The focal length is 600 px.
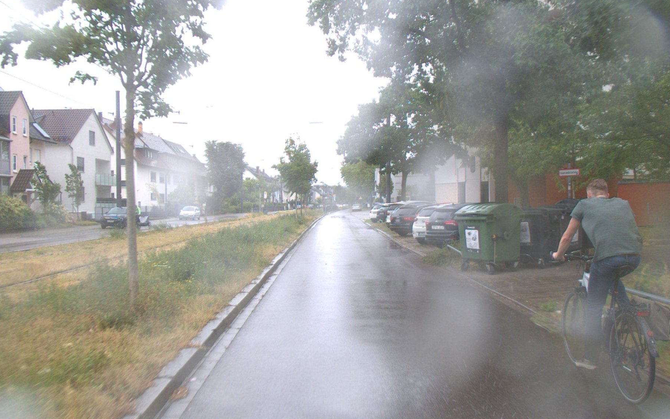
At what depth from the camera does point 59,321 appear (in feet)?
25.1

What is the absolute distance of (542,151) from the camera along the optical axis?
2480 cm

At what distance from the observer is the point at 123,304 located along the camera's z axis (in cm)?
712

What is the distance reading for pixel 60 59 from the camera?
19.2 ft

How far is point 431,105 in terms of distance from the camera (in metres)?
18.1

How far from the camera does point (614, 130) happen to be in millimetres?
19655

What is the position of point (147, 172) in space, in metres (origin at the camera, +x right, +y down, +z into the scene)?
(-24.42, -4.56, 77.64)

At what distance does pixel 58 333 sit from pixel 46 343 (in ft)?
0.94

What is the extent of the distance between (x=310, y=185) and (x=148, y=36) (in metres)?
41.1

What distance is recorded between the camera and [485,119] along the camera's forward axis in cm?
1807

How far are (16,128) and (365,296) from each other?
43.5m

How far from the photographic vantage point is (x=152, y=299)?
7519mm

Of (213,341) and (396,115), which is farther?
(396,115)

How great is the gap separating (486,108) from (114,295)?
41.3 feet

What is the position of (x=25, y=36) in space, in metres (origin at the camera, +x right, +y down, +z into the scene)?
(-3.03, -1.61, 5.84)

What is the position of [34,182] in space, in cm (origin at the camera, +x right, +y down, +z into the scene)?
(-2143, -184, 4259)

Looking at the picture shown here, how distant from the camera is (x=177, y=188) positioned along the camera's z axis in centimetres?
7814

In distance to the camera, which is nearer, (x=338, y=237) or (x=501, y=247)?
(x=501, y=247)

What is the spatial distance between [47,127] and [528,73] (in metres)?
56.2

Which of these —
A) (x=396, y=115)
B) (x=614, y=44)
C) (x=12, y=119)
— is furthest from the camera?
(x=12, y=119)

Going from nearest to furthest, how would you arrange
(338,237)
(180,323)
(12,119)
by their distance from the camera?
(180,323) → (338,237) → (12,119)

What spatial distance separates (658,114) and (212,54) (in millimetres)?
16061

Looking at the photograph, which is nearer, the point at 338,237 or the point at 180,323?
the point at 180,323
